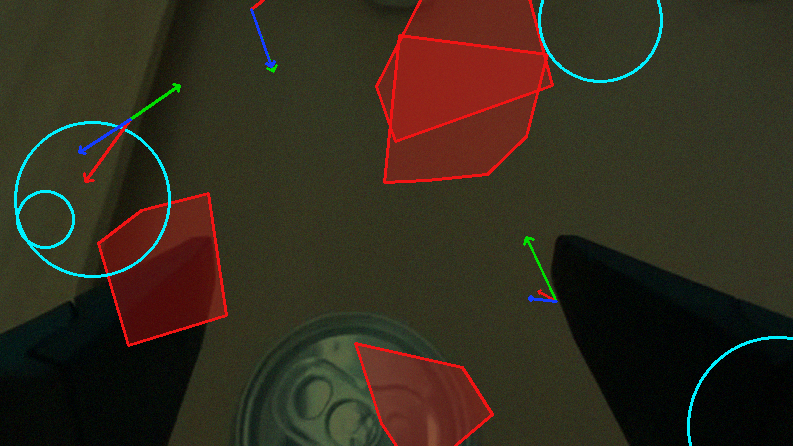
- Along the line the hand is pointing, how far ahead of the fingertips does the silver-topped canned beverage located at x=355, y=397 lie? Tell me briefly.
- Around 0.3 inches to go.
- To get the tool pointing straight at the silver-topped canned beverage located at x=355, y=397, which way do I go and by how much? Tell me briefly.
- The move is 0.2 inches to the left and 1.7 inches down.
